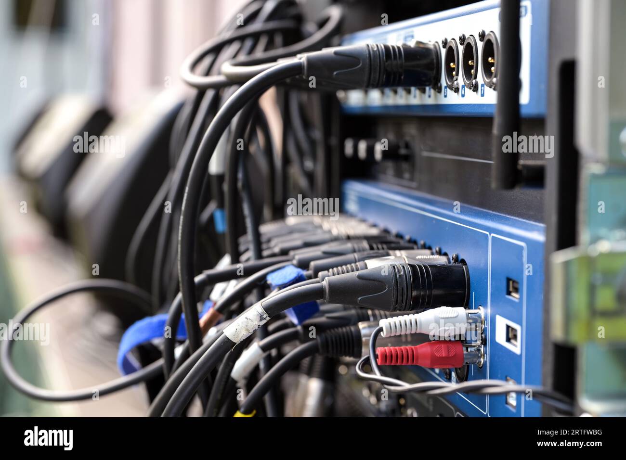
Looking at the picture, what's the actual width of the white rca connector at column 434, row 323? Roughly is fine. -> 1 centimeter
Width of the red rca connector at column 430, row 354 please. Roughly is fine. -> 1 centimeter
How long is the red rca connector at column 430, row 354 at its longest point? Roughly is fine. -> 4 centimeters
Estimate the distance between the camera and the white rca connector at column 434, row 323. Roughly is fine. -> 38 centimeters
